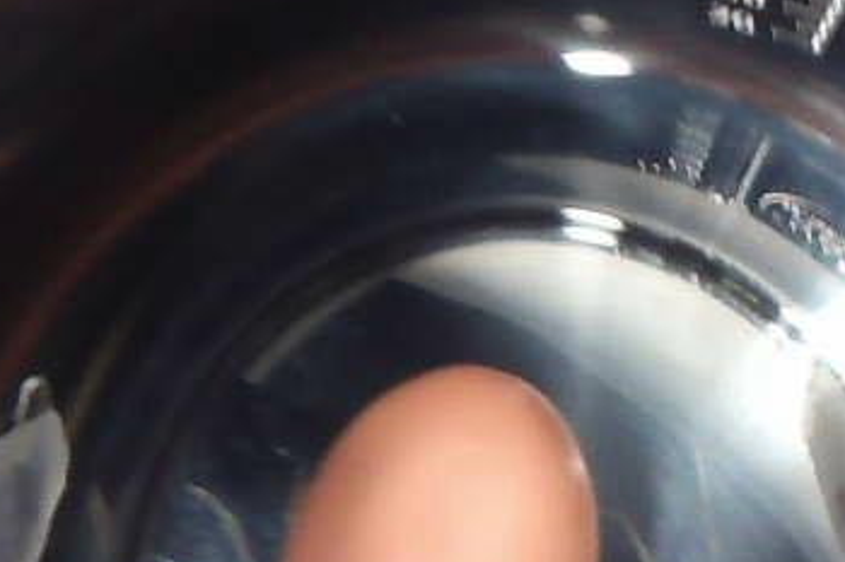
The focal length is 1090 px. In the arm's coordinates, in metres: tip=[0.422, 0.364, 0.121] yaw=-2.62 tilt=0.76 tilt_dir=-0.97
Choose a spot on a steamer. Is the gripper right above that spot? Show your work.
Steamer: pixel (694, 109)
Going straight down, the gripper lands at: (447, 424)
Gap right in the picture ~ 0.037 m
Gap up in the picture ~ 0.051 m
Picture right, in the arm's axes = (cos(yaw), sin(yaw)) = (cos(-2.62), sin(-2.62)) = (-0.867, -0.498)
Picture up, in the arm's axes = (-sin(yaw), cos(yaw)) = (0.498, -0.867)
Move = gap right * picture right + gap up * picture up = 0.037 * (-0.867, -0.498) + 0.051 * (0.498, -0.867) = (-0.007, -0.063) m
New position = tip + move = (0.422, 0.364) + (-0.007, -0.063) = (0.415, 0.301) m
Length of the move = sqrt((-0.007)**2 + (-0.063)**2) = 0.063 m
Lined up (within 0.02 m)? 0.063 >= 0.02, so no
